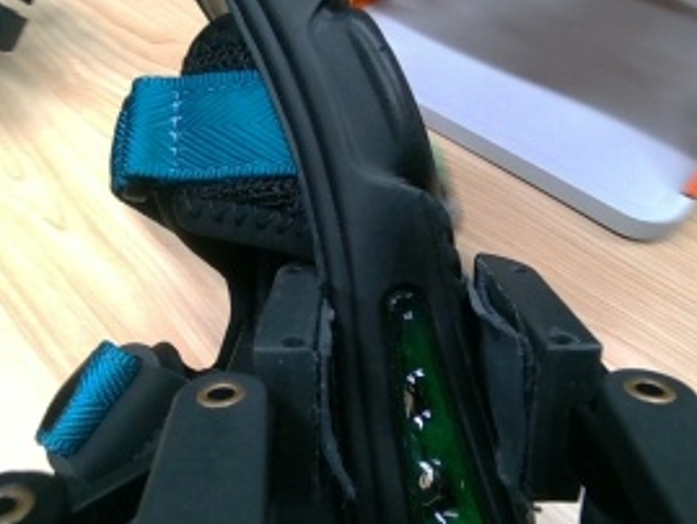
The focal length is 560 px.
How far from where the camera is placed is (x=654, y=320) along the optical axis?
24.2 centimetres

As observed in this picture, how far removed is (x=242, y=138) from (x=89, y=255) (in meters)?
0.177

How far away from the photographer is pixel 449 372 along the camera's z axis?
3.61 inches

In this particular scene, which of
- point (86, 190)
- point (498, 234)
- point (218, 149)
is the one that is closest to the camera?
point (218, 149)

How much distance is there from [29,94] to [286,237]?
0.306 meters

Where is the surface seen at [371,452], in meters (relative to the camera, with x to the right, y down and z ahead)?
(0.004, 0.031, 0.091)

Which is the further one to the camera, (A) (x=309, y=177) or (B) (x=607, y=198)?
(B) (x=607, y=198)

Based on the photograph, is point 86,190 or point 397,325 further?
point 86,190

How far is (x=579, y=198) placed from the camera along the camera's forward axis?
10.81 inches

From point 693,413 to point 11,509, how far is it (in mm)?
76

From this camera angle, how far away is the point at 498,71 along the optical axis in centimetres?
33.5

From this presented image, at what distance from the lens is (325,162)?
0.328 feet

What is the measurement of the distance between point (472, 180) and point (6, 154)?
0.258 m

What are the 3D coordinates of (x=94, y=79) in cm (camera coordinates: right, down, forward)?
(-15.9, -11.5, 35.3)

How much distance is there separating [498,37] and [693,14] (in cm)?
13.5

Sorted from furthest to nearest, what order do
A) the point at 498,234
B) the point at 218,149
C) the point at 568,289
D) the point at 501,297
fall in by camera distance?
the point at 498,234 > the point at 568,289 > the point at 218,149 > the point at 501,297

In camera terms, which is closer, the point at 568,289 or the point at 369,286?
the point at 369,286

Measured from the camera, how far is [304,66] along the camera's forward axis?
4.08 inches

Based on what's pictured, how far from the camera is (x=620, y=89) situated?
1.058 feet

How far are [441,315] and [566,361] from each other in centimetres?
2.5

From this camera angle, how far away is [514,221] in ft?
0.907

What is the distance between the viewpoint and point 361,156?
100mm

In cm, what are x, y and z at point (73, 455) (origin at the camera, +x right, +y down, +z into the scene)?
(-6.4, 4.5, 13.1)
